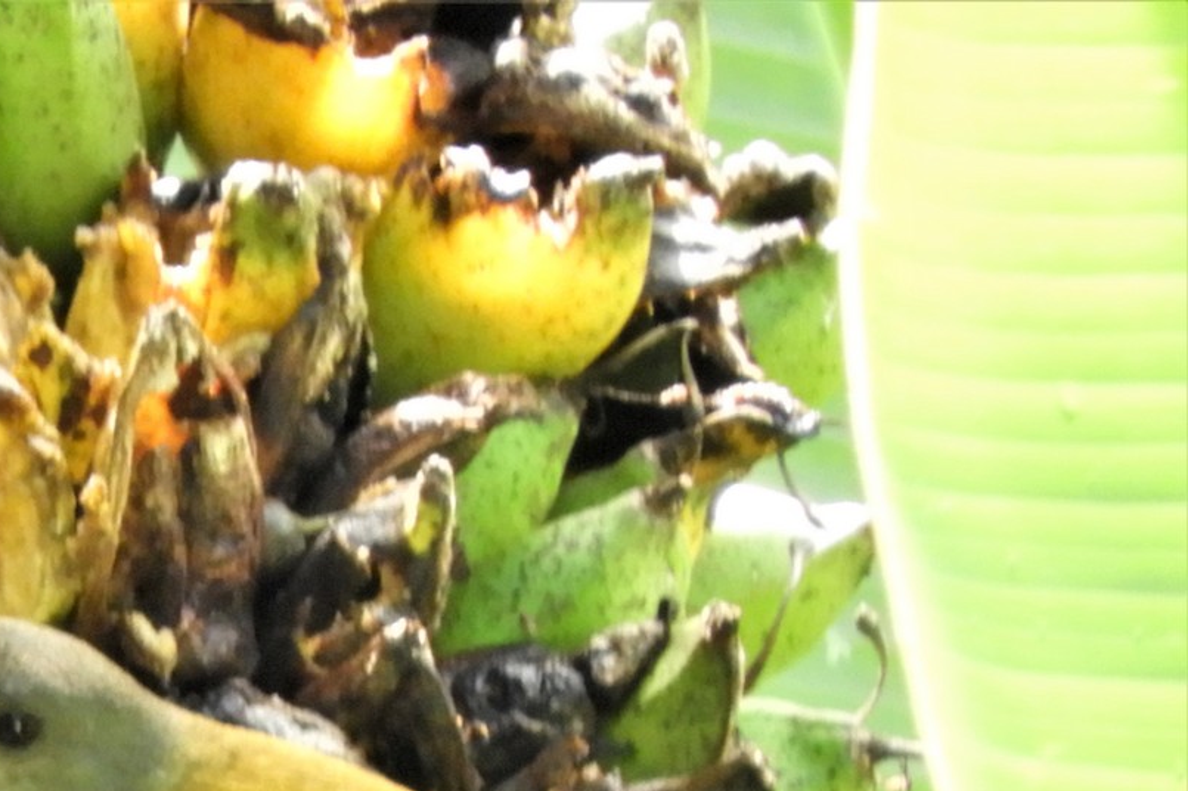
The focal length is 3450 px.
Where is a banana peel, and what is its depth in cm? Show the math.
Position in the image: (503, 270)
Endpoints: (372, 316), (651, 217)
Size in the image = sqrt((651 - 372)^2 + (316 - 217)^2) = 296 px
True size ≈ 3.4 cm
Distance from the camera = focal length * true size / size in the image = 3450 * 3.4 / 296 = 39.6 cm
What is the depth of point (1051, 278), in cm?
31.2
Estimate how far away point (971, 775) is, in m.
0.297
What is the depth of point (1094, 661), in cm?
31.0
